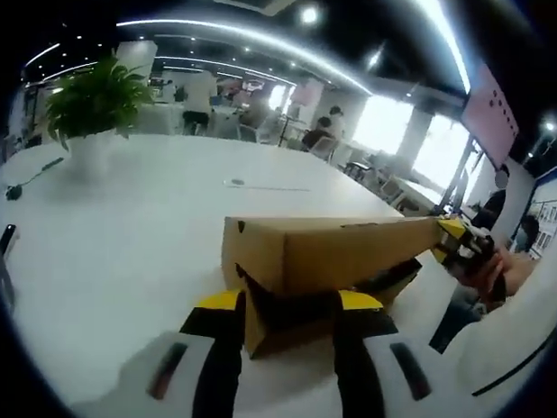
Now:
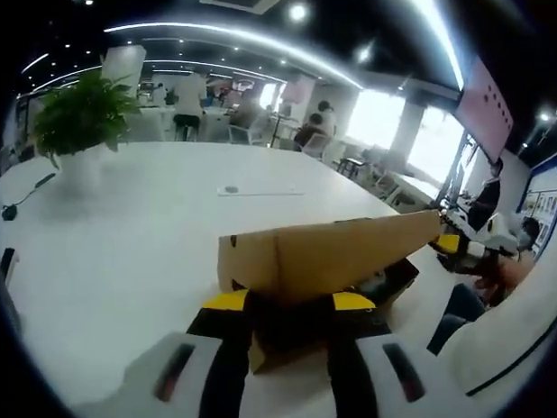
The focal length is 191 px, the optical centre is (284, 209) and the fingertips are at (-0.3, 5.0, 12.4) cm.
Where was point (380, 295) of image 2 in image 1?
[379, 283]
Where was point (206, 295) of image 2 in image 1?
[209, 278]
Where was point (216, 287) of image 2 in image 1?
[219, 271]
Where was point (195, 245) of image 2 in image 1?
[199, 231]
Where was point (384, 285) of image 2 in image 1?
[384, 275]
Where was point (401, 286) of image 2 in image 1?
[402, 277]
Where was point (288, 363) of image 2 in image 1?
[288, 349]
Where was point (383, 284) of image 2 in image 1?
[384, 274]
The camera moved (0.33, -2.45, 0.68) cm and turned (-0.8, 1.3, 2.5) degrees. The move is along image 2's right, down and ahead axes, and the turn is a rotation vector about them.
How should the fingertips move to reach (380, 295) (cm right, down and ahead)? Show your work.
In image 1: (379, 283)
Lens distortion: too large to triangulate
Depth by eye ≈ 24.3 cm
Right of the camera ≈ 14.6 cm
Down from the camera ≈ 13.0 cm
From the fingertips = (right, down, depth) - fingertips = (14.6, 13.0, 24.3) - (-0.3, 5.0, 12.4) = (14.9, 8.0, 11.9) cm
Is that point where the fingertips would close? no
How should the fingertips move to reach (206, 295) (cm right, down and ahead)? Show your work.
In image 1: (209, 278)
Lens distortion: too large to triangulate
Depth by eye ≈ 24.2 cm
Right of the camera ≈ -11.3 cm
Down from the camera ≈ 12.5 cm
From the fingertips = (right, down, depth) - fingertips = (-11.3, 12.5, 24.2) - (-0.3, 5.0, 12.4) = (-11.0, 7.5, 11.8) cm
Is that point where the fingertips would close? no
